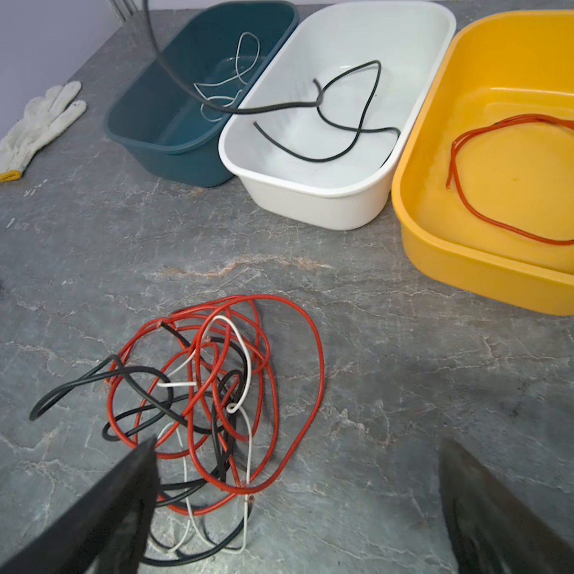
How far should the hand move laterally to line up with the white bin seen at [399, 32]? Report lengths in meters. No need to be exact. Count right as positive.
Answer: +0.11
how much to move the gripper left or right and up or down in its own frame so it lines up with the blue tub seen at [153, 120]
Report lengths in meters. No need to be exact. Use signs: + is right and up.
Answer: [-0.18, +0.07]
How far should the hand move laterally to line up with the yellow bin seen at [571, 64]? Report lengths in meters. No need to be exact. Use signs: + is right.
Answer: +0.25
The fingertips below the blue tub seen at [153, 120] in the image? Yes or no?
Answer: Yes
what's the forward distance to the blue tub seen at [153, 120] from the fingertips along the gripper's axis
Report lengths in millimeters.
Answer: 387
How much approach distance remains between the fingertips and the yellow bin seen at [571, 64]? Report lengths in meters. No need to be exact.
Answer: 0.27
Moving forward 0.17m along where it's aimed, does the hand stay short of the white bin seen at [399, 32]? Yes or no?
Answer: Yes
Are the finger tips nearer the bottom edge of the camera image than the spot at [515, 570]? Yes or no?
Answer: No
